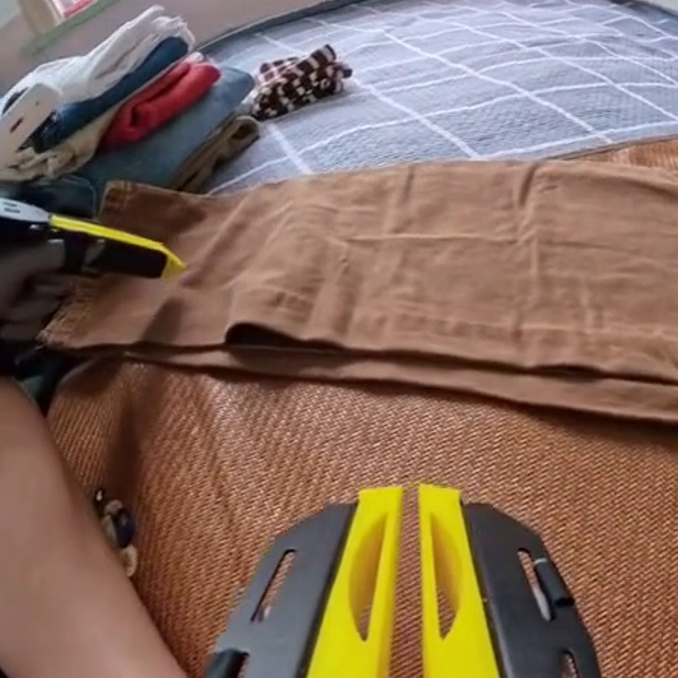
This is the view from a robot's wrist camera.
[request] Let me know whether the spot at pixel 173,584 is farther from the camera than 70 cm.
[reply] No
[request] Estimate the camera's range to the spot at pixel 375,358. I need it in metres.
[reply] Around 0.339 m.
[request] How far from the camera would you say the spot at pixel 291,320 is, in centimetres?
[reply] Around 37.4 cm.
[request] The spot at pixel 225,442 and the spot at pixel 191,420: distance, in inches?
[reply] Somewhere around 1.7 in.
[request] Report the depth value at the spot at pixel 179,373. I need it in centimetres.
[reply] Somewhere near 39.2 cm.
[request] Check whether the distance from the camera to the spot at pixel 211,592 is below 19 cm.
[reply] No
